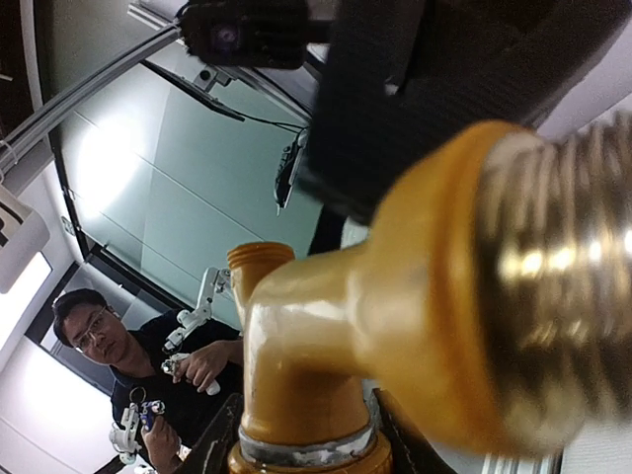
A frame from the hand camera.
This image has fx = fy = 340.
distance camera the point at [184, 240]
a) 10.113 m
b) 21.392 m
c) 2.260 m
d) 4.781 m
c

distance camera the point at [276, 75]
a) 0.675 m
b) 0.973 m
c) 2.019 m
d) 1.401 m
a

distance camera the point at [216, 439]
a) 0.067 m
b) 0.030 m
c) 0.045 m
a

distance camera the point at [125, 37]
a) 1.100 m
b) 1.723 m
a

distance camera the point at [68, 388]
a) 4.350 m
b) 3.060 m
b

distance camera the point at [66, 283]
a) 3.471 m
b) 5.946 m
a

